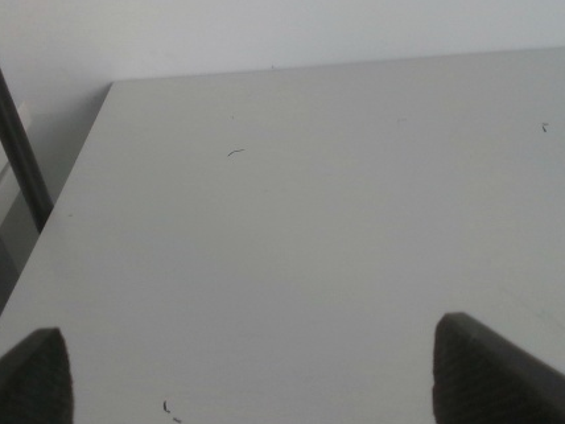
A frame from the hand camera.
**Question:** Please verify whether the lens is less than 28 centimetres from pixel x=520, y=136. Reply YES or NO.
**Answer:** NO

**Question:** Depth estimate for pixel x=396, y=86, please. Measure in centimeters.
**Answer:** The camera's distance to pixel x=396, y=86 comes out to 58.0 centimetres.

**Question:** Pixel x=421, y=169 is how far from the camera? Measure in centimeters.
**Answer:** Pixel x=421, y=169 sits 46.7 centimetres from the camera.

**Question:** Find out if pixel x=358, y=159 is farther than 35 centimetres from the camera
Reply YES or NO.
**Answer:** YES

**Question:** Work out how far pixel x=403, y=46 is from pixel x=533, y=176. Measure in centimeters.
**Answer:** The segment joining pixel x=403, y=46 and pixel x=533, y=176 has a length of 23.1 centimetres.

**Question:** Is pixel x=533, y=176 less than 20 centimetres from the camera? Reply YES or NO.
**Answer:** NO

